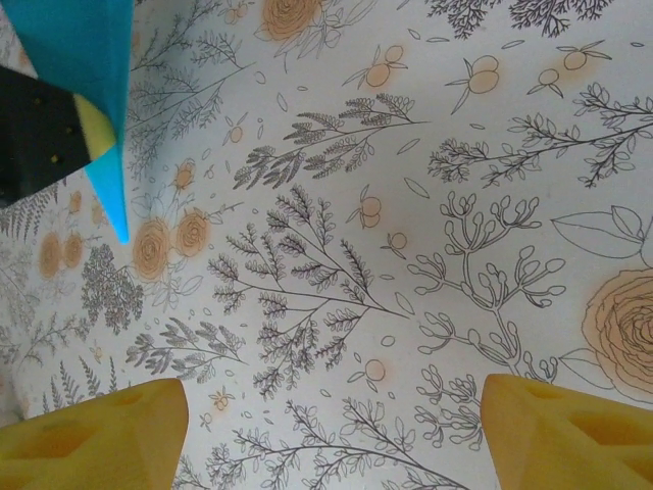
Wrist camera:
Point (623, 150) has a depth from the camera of 127 mm.
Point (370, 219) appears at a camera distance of 175 mm.
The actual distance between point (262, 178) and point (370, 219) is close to 70 mm.
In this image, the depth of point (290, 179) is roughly 202 mm.
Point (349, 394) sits 172 mm from the camera.
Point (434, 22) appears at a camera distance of 167 mm.
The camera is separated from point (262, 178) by 213 mm.
